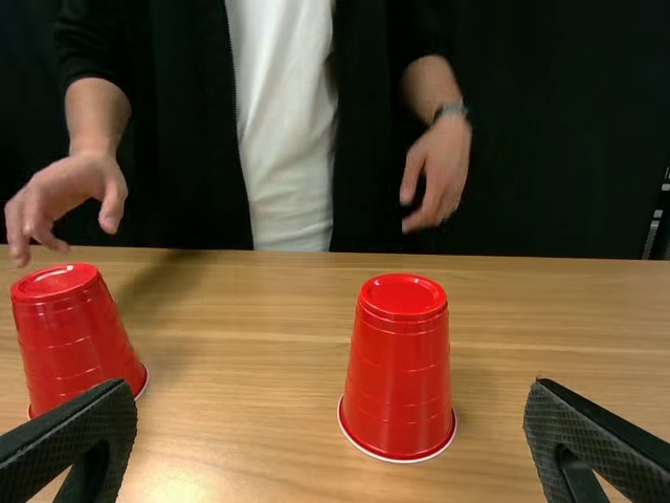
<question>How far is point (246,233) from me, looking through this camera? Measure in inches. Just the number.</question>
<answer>28.0</answer>
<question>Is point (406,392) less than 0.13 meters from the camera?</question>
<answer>no</answer>
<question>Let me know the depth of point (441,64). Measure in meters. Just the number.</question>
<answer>0.607</answer>
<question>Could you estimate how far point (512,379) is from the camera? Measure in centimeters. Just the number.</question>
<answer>37.2</answer>
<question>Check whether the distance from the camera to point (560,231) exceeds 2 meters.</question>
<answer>no</answer>
